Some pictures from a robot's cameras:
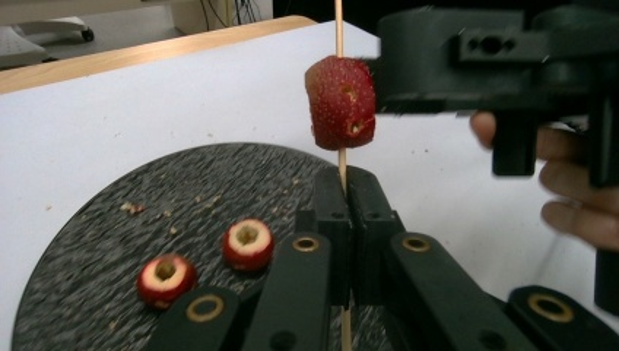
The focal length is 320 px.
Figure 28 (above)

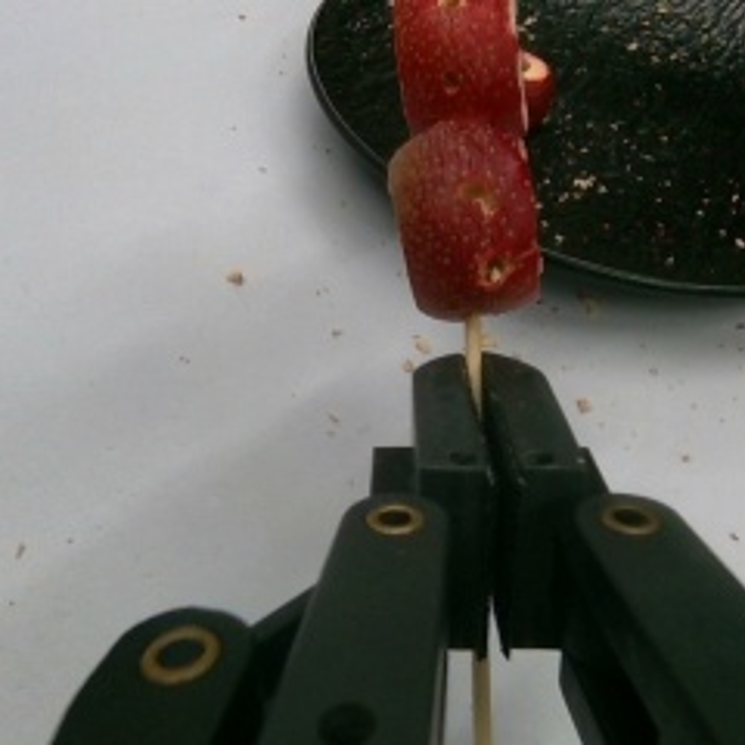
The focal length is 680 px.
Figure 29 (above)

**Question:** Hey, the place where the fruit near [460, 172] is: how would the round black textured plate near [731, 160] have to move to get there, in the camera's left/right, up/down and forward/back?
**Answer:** 104 mm left, 48 mm down and 144 mm back

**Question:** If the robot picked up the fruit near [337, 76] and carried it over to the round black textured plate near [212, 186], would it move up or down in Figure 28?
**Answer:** down

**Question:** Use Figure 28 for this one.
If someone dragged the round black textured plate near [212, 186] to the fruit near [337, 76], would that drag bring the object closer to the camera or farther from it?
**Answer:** closer

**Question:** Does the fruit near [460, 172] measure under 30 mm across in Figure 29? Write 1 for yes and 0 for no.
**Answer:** 1

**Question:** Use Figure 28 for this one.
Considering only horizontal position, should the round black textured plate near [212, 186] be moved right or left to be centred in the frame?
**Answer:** right

